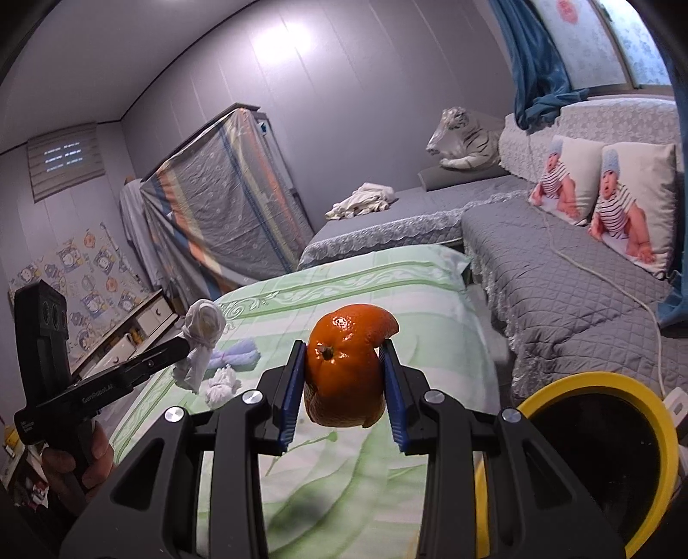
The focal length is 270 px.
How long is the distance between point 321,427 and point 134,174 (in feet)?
13.30

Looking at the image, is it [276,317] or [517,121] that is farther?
[517,121]

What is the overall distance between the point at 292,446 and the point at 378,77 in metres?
2.46

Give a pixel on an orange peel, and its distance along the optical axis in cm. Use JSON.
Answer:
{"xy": [344, 369], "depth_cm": 10.1}

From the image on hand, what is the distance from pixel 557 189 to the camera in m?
0.77

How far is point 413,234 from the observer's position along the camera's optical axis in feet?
4.48

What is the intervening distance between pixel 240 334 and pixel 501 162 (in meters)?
2.10

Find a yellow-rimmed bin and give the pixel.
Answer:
[662,438]

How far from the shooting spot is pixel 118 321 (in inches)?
81.51

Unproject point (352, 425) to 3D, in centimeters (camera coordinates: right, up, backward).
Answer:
(0.4, -6.6, -10.7)

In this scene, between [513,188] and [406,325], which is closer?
[406,325]

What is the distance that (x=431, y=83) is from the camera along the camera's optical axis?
5.528ft

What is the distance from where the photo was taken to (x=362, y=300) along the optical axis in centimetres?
52.4

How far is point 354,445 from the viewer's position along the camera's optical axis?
0.25 m

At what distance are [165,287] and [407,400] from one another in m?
3.34

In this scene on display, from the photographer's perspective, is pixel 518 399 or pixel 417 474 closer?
pixel 417 474

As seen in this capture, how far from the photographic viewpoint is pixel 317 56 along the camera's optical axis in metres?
1.74

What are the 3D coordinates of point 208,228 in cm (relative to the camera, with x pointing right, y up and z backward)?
(-123.4, 46.4, -215.0)

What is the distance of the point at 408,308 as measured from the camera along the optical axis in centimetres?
44.6

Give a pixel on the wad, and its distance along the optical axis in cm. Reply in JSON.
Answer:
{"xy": [202, 339], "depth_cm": 19.1}
